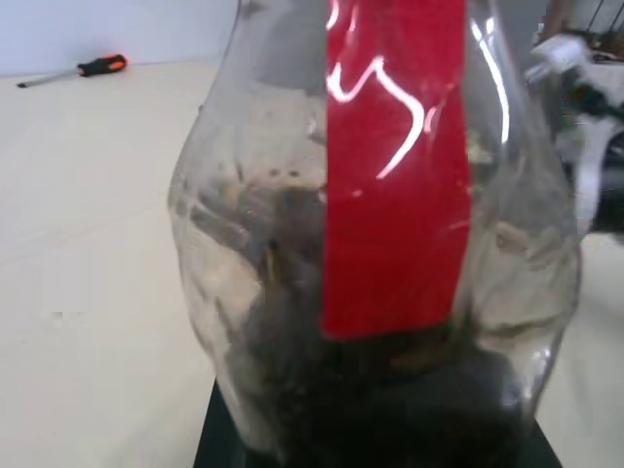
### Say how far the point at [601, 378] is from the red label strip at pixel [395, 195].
I'd say 239 mm.

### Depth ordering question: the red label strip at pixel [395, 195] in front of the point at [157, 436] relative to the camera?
yep

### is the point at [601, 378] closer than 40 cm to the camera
yep

